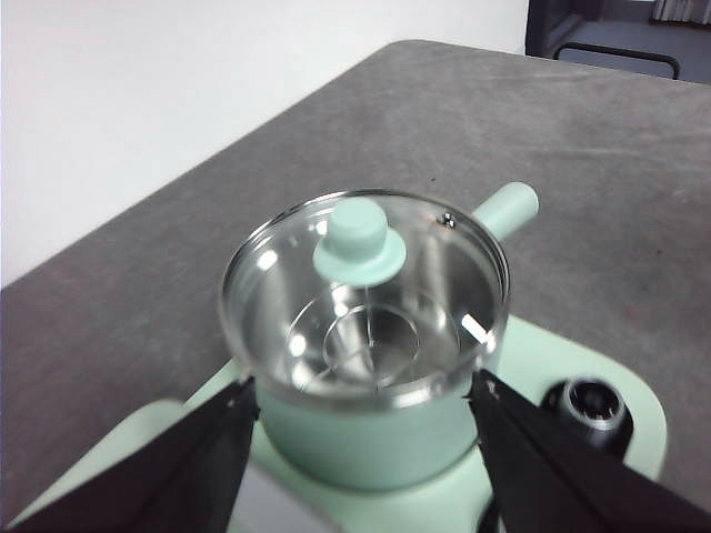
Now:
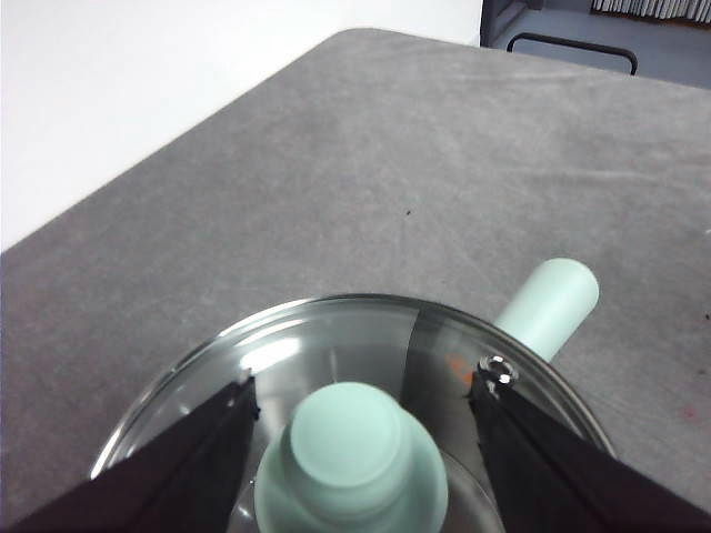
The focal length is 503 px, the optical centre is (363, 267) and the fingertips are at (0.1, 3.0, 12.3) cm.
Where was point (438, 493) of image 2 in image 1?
[399, 254]
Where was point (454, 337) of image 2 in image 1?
[425, 207]
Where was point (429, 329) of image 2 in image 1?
[412, 204]
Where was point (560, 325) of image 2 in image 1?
[507, 222]
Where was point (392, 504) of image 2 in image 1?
[373, 244]
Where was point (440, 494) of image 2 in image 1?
[400, 255]
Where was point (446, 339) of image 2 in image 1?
[421, 208]
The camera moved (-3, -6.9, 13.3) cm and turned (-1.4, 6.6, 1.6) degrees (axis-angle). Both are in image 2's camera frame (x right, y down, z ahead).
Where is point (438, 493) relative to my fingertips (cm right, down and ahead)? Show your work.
Same point in image 1: (399, 254)
Lens distortion: small
Without the rotation = (399, 254) rotated by (1.4, -6.6, -1.6) degrees = (340, 242)
Parallax in y = 242 - 493 = -251 px
Pixels from centre = 242 - 267 = -25 px
Depth = (focal length * move down - pixels from centre * move ahead) / parallax = (503 * (-6.9) - (-25) * 13.3) / (-251) = (-3470.7 - (-332.5)) / (-251) = -3138.2 / (-251) = 12.5 cm
Right of the camera = (x - centre x) * depth / focal length = (438 - 363) * 12.5 / 503 = 1.9 cm
Down from the camera = (y - centre y) * depth / focal length = (493 - 267) * 12.5 / 503 = 5.6 cm
Offset = (right, down, depth) - fingertips = (1.9, 5.6, 12.5) - (0.1, 3.0, 12.3) = (1.8, 2.6, 0.2) cm
Would closing now pinch that exact spot? no
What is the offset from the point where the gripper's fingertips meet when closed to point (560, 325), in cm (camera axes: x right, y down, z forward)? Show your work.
Same point in image 1: (507, 222)
Lens distortion: small
Without the rotation = (507, 222) rotated by (1.4, -6.6, -1.6) degrees = (445, 208)
Parallax in y = 208 - 325 = -117 px
Pixels from centre = 208 - 267 = -59 px
Depth = (focal length * move down - pixels from centre * move ahead) / parallax = (503 * (-6.9) - (-59) * 13.3) / (-117) = (-3470.7 - (-784.7)) / (-117) = -2686 / (-117) = 23.0 cm
Right of the camera = (x - centre x) * depth / focal length = (560 - 363) * 23.0 / 503 = 9.0 cm
Down from the camera = (y - centre y) * depth / focal length = (325 - 267) * 23.0 / 503 = 2.7 cm
Offset = (right, down, depth) - fingertips = (9.0, 2.7, 23.0) - (0.1, 3.0, 12.3) = (8.9, -0.3, 10.7) cm
Would closing now pinch that exact spot? no
